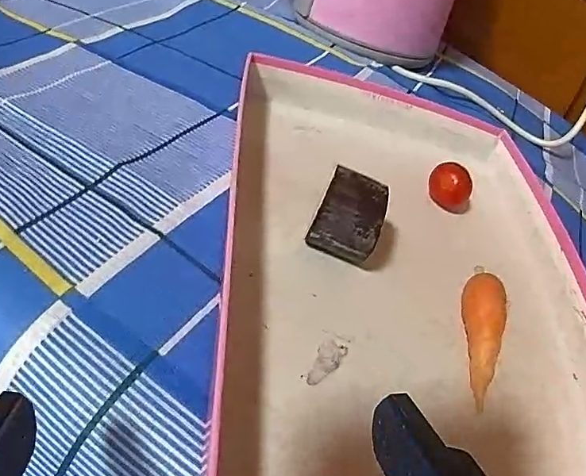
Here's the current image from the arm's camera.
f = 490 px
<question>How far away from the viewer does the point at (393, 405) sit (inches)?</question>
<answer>~4.2 inches.</answer>
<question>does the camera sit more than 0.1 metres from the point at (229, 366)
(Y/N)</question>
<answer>Y.</answer>
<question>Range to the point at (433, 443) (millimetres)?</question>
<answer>~93 millimetres.</answer>
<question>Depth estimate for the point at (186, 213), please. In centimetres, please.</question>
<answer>~20.8 centimetres.</answer>
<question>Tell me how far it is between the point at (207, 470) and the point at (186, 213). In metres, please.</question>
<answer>~0.121 metres.</answer>
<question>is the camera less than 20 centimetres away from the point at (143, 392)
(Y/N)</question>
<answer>Y.</answer>
